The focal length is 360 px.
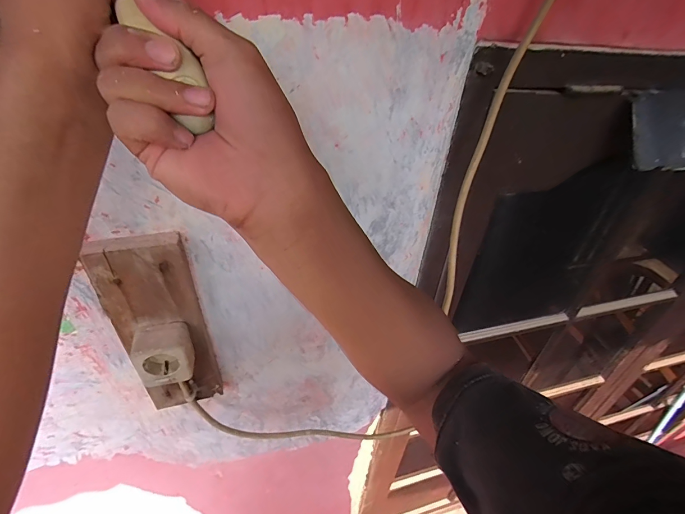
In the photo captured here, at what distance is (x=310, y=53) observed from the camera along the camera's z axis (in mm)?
321

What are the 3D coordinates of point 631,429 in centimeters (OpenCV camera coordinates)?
(118.9, 70.9, 148.6)

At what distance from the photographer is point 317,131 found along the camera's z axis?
369 mm

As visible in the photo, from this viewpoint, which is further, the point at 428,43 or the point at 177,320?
the point at 177,320

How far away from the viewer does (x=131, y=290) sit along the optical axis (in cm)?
39.3

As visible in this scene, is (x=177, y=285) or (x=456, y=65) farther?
(x=177, y=285)

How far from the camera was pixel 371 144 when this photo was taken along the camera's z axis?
0.391 m

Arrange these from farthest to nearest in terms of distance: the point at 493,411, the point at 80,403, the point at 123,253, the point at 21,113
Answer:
the point at 80,403, the point at 123,253, the point at 493,411, the point at 21,113

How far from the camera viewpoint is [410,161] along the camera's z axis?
42.1 centimetres

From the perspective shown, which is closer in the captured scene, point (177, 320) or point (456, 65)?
point (456, 65)

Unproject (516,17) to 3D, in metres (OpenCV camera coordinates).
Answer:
(0.167, -0.230, 0.347)

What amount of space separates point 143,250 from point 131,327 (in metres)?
0.116

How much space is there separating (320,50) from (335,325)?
0.241 m

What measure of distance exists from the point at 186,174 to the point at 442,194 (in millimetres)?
351

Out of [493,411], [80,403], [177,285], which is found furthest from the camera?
[80,403]

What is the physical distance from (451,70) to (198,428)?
25.75 inches

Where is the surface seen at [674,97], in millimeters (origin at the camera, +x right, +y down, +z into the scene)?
(444, -214, 484)

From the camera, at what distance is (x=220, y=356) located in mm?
528

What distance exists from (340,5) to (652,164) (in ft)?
1.458

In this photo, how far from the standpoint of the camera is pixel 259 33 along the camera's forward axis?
0.301 m

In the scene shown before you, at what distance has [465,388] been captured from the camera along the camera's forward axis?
306 millimetres

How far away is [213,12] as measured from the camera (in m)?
0.284

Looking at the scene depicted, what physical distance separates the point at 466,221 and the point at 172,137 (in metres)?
0.491
